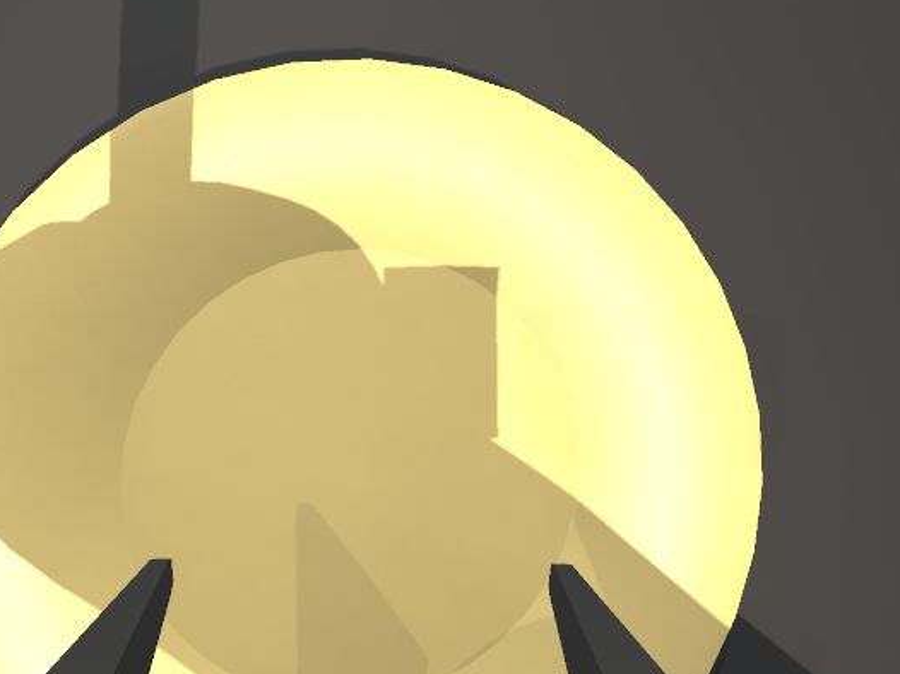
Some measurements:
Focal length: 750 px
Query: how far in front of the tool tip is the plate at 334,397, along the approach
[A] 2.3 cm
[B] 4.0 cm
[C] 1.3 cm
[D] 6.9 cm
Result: [D]
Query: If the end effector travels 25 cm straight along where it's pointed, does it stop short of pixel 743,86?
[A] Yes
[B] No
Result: [B]
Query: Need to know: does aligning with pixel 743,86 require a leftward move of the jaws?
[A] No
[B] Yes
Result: [A]
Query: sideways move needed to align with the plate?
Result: left: 0.8 cm
